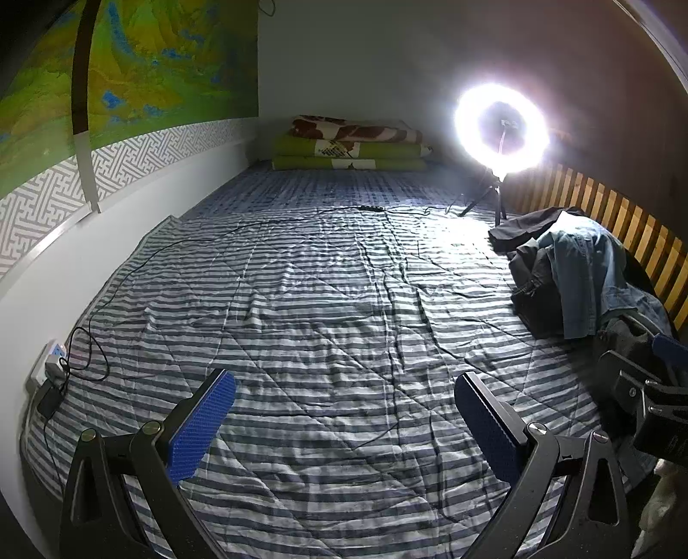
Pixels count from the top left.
What's the spatial distance between point (450, 365) and point (254, 491) in centimeters? A rough figure will do. -> Approx. 29 centimeters.
camera to point (430, 78) distance pls
In centimeters, please. A rough figure will do. -> Approx. 124 centimeters.
which is deeper point (357, 400) or point (254, 491) -> Point (357, 400).
Tell me the distance from the viewpoint to point (450, 365). In centimeters, please. A rough figure will do. -> Approx. 34 centimeters.
Can you tell how much farther the camera is from point (263, 203) than from point (254, 251) in centimeters? A rough figure will do. -> Approx. 30 centimeters.
How far does the camera sit from point (241, 114) in centimeters? A rough figure will do. -> Approx. 112 centimeters.
